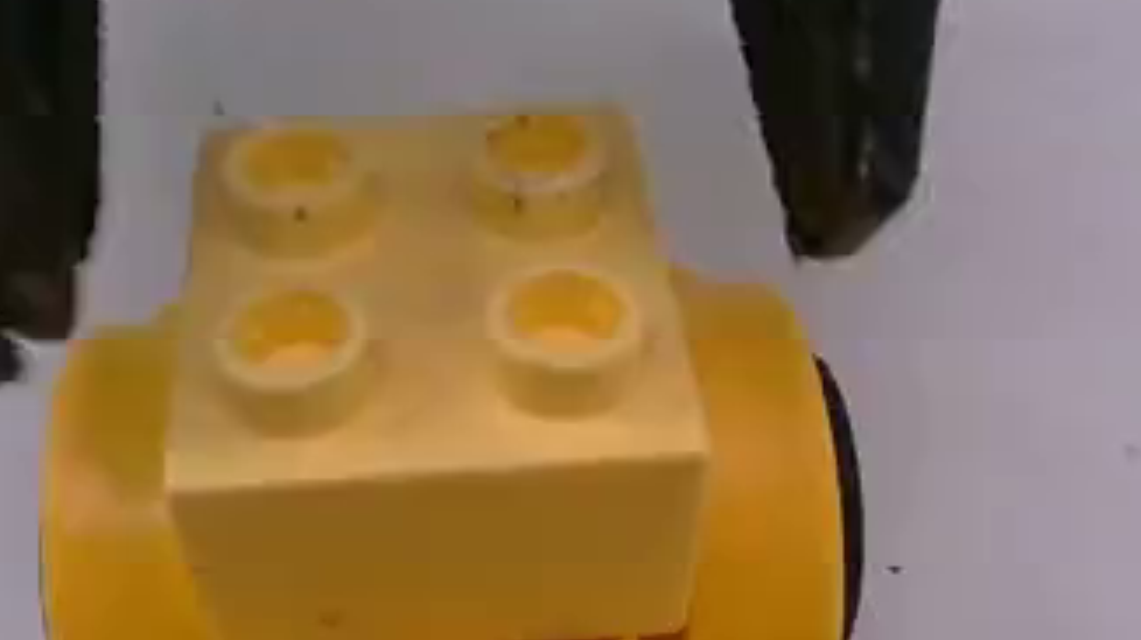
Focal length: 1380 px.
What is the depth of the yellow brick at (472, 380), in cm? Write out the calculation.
Real size ≈ 3.1 cm
Opposite edges: (174, 400), (688, 367)
Size in pixels = √((688 - 174)² + (400 - 367)²) = 515 px
Distance from the camera = focal length × real size / size in pixels = 1380 × 3.1 / 515 = 8.3 cm
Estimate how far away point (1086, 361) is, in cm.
14.1
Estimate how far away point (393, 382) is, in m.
0.083
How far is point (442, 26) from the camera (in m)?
0.179
